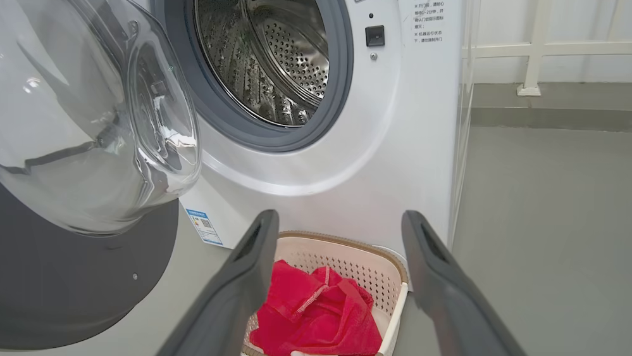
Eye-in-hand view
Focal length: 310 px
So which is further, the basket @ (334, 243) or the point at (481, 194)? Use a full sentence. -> Of the basket @ (334, 243) and the point at (481, 194), the one with the larger depth is the point at (481, 194).
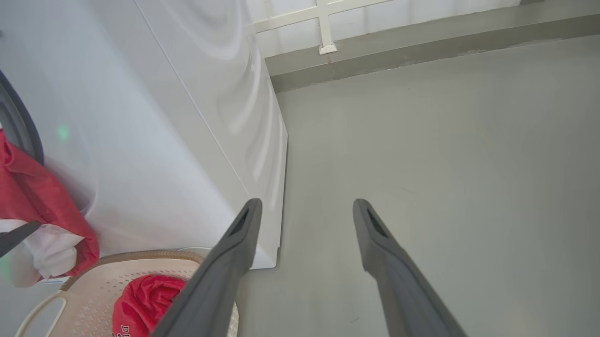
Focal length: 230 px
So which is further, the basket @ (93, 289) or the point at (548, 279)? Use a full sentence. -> Of the basket @ (93, 289) and the point at (548, 279), the one with the larger depth is the basket @ (93, 289).
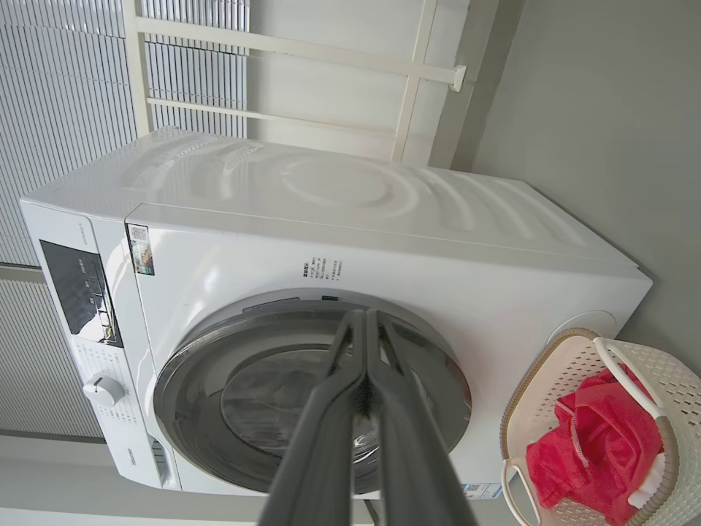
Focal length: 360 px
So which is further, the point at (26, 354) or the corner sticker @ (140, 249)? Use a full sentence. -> Of the point at (26, 354) and the corner sticker @ (140, 249), the one with the larger depth is the point at (26, 354).
